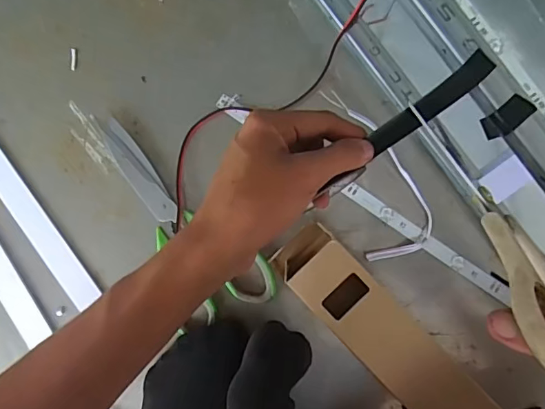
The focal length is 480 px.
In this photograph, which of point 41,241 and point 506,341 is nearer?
point 506,341

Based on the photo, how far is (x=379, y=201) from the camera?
44.6 cm

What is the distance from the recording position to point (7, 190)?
1.469 ft

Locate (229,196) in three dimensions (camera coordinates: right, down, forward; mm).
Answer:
(-24, -5, 265)

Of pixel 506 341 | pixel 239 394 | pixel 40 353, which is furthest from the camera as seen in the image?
pixel 239 394

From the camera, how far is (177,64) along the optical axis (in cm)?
45.6

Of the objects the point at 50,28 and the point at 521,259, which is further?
the point at 50,28

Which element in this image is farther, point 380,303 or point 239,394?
point 380,303

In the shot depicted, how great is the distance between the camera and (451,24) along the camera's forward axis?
0.297m

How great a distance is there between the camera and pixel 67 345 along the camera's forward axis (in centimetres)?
24.4

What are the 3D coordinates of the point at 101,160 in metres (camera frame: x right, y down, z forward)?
(-0.161, -0.042, 0.453)

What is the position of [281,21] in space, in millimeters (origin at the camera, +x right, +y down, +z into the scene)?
(8, -172, 455)

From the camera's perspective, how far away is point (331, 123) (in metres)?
0.309

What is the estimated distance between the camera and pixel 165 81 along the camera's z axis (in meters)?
0.454

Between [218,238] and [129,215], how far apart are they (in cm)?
21.6

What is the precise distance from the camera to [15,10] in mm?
456

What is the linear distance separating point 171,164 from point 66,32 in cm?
16.2

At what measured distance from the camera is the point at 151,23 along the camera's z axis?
1.501 feet

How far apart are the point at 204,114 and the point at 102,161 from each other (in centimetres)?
10.7

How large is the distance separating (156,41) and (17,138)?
0.162 m

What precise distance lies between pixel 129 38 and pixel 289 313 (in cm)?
29.8

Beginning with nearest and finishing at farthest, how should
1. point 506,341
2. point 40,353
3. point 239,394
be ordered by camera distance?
1. point 506,341
2. point 40,353
3. point 239,394

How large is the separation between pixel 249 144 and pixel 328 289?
0.187 metres
